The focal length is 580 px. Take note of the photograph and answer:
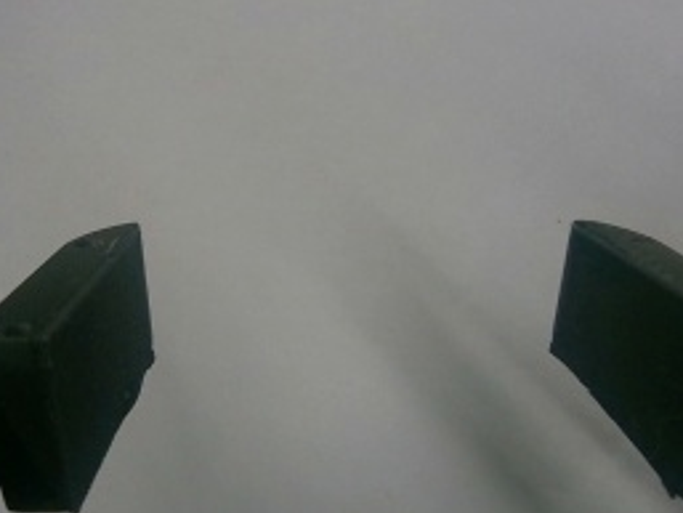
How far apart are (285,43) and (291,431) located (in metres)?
0.144

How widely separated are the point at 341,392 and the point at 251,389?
0.086ft

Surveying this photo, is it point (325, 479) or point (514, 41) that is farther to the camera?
point (514, 41)

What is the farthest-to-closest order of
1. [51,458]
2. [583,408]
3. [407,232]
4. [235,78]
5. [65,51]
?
[65,51]
[235,78]
[407,232]
[583,408]
[51,458]

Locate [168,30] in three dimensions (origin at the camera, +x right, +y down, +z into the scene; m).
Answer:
(-0.072, -0.094, 0.239)

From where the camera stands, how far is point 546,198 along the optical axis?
0.551 feet

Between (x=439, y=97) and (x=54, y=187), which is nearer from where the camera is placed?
(x=439, y=97)

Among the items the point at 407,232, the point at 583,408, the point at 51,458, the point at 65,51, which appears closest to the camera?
the point at 51,458

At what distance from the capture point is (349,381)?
0.157 meters

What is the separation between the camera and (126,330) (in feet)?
0.299

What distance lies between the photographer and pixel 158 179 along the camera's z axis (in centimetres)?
20.4

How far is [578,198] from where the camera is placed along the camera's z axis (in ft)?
0.544

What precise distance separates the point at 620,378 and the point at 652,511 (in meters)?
0.058

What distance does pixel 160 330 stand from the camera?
0.581ft

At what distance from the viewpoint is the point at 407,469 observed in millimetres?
143

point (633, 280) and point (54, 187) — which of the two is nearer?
point (633, 280)

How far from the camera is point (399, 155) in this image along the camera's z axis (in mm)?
185

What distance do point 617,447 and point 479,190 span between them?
0.256 feet

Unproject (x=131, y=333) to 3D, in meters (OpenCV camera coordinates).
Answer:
(-0.035, 0.013, 0.094)

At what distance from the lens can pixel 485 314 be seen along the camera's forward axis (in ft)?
0.513

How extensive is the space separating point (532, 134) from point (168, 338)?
0.417 ft

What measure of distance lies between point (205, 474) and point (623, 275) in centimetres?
11.7

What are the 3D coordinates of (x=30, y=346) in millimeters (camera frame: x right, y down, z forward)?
(-37, 11, 66)
